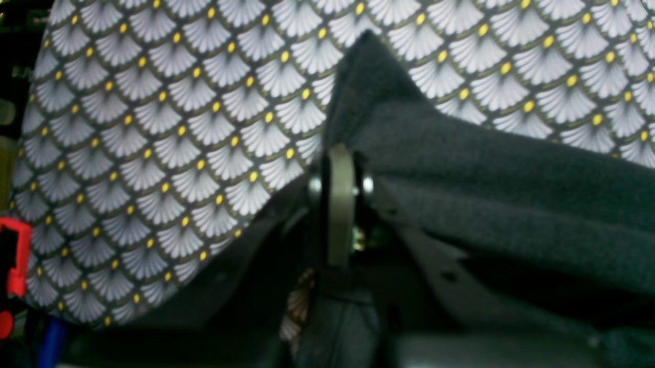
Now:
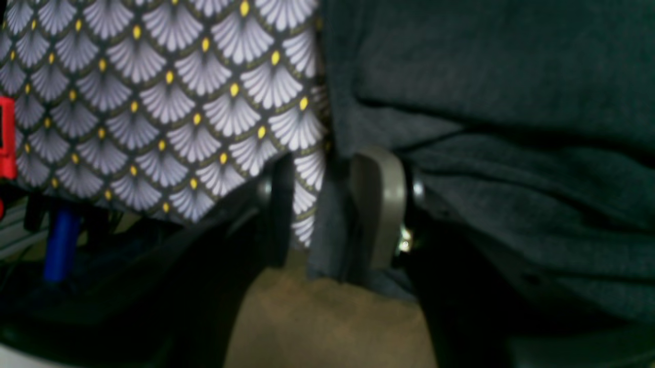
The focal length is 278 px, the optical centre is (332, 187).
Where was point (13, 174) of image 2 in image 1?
[22, 291]
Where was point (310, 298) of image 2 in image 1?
out of view
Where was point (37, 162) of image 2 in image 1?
[47, 285]
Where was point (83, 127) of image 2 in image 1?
[99, 258]
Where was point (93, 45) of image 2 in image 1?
[122, 194]
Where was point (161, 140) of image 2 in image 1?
[168, 273]
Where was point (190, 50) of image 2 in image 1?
[204, 203]
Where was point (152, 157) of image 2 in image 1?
[157, 287]
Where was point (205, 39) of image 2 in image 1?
[218, 196]
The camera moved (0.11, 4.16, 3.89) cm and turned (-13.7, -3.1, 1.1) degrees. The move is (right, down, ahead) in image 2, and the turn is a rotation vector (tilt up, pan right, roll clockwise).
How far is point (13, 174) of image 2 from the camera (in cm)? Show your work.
In image 1: (22, 291)
Lens distortion: too large to triangulate
Estimated depth ~ 18.2 cm
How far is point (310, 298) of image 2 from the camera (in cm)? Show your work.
In image 1: out of view, so can't triangulate
Estimated depth ~ 106.0 cm
